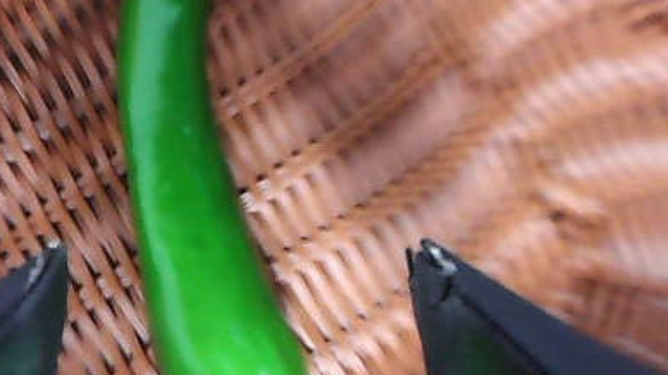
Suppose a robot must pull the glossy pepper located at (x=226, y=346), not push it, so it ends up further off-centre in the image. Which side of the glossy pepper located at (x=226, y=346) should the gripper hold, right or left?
left

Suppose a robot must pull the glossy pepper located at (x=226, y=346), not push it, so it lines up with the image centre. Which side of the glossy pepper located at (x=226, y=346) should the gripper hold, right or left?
right

